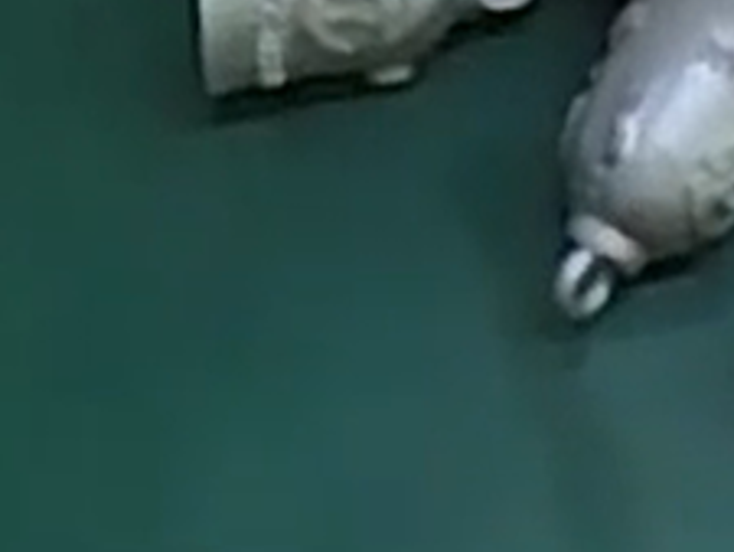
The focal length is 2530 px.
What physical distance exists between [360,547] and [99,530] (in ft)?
0.093

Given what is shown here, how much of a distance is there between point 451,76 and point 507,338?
0.104 ft

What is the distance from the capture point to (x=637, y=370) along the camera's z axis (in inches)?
10.87

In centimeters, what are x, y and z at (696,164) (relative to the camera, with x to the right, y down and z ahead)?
(3.5, -1.2, 26.5)

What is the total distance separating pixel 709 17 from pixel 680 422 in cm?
4.4

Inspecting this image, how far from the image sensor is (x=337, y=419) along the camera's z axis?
28.1 cm

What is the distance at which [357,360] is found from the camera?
283 millimetres

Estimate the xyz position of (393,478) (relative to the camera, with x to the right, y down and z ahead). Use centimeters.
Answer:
(0.3, 2.2, 27.7)

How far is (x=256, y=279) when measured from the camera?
288 mm

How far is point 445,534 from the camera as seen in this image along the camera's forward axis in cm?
27.4

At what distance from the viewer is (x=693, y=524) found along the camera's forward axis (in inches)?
10.62

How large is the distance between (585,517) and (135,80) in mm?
74

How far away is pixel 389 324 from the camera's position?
283mm

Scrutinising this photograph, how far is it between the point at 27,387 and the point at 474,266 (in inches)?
1.99

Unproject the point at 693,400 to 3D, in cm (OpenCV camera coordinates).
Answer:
(3.5, 1.4, 27.4)

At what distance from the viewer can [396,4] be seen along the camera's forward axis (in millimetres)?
278

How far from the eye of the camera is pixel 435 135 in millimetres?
289

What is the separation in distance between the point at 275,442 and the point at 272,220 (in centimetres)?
2.6
